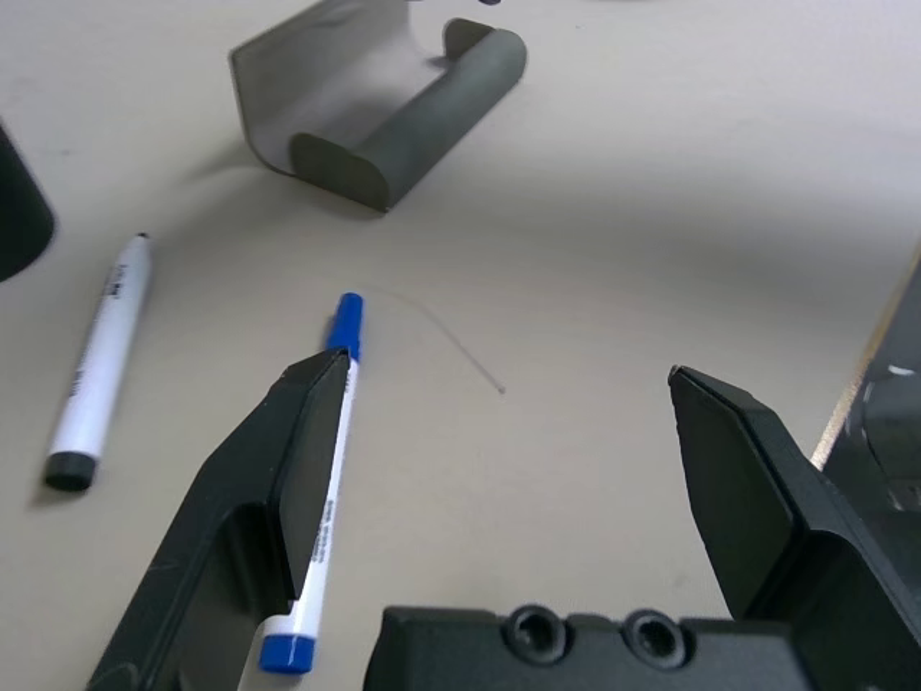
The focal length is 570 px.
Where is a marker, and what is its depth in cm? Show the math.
Position in the image: (78, 442)
Edges: (83, 355), (122, 368)
Span in pixels = sqrt((122 - 83)^2 + (368 - 355)^2) = 41 px
Actual span: about 1.5 cm
Depth = focal length * actual span / span in pixels = 570 * 1.5 / 41 = 20.9 cm
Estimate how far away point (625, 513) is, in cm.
19.5
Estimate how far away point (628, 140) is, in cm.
33.0
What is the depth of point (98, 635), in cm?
16.3
